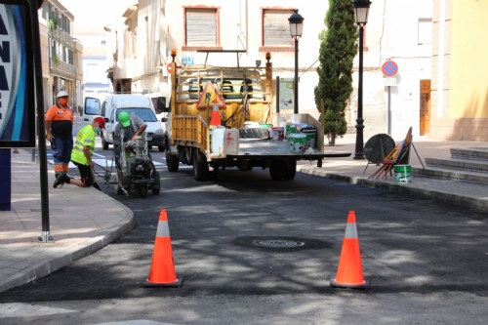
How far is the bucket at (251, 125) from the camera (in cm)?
1659.4
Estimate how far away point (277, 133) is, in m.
15.35
